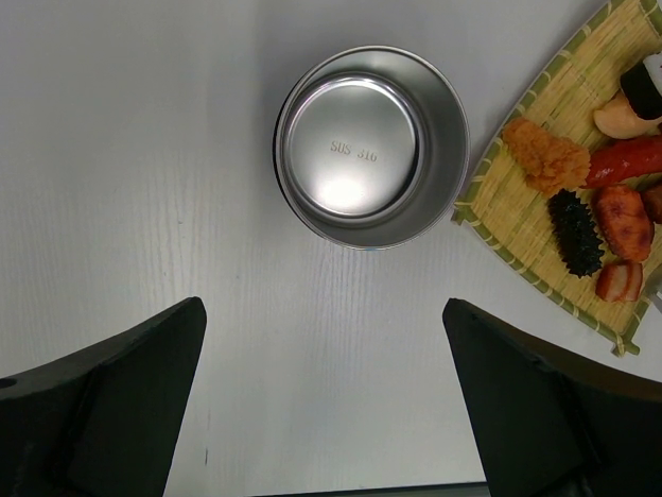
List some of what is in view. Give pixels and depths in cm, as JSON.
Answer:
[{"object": "desk", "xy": [151, 155], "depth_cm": 28.2}, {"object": "tin", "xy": [370, 143], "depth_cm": 29.9}, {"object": "food", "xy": [575, 230], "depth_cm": 32.3}]

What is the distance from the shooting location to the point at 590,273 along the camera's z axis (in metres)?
0.332

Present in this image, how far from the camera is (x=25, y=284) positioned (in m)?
0.288

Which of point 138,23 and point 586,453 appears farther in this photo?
point 138,23

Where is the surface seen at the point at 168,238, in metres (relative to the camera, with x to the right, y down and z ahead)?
(-0.117, -0.007, 0.296)

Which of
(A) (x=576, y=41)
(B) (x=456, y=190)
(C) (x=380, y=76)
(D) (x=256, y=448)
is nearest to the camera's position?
(B) (x=456, y=190)

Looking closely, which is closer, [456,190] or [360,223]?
[456,190]

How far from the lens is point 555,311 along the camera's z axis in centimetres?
36.1

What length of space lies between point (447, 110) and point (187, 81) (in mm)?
171

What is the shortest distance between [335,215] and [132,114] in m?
0.153

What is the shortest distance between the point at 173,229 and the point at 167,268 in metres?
0.029

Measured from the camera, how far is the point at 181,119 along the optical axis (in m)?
0.280

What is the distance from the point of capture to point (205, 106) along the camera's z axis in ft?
0.922

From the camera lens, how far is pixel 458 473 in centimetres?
38.5

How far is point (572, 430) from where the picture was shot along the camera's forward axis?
0.072 meters

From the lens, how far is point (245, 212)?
11.84 inches

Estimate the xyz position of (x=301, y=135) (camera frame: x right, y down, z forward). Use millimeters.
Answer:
(-20, -79, 290)

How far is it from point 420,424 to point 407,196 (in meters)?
0.204
